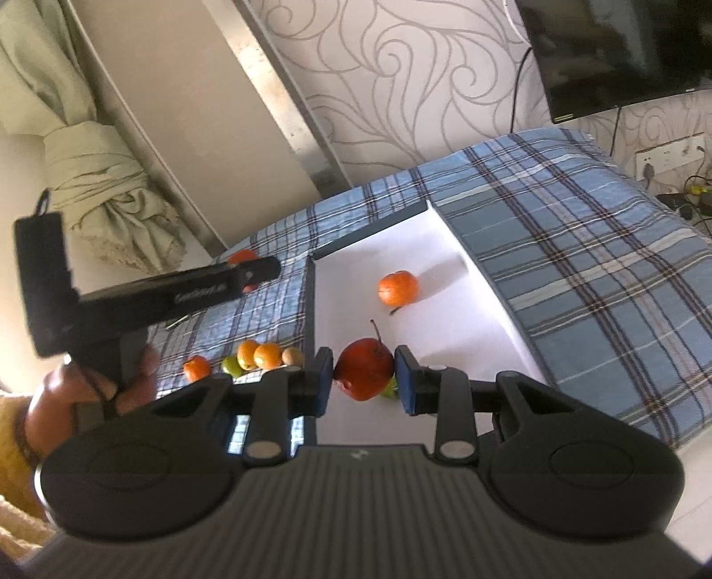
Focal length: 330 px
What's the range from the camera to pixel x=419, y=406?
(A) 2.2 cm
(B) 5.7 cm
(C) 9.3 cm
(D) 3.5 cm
(C)
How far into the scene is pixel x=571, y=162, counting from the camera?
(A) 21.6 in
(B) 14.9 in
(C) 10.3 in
(B)
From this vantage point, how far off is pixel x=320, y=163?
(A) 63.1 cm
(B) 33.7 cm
(A)
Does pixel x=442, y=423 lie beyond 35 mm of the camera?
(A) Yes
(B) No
(A)
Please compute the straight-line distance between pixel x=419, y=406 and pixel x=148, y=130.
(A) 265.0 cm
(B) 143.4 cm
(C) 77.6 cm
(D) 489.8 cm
(C)
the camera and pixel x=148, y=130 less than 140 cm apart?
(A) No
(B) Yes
(B)
